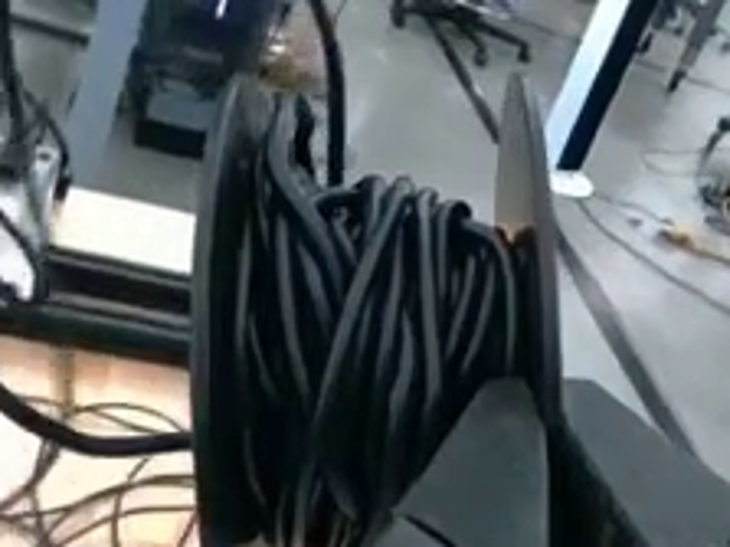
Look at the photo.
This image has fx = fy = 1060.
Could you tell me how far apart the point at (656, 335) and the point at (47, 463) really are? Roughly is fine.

It comes to 94 in.

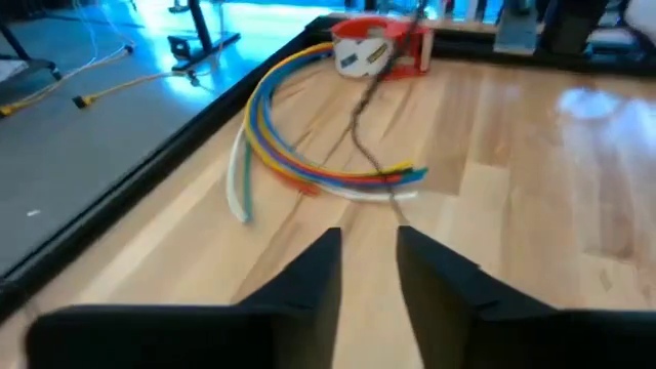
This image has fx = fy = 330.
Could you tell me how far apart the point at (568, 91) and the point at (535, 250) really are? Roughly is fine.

It comes to 10 in.

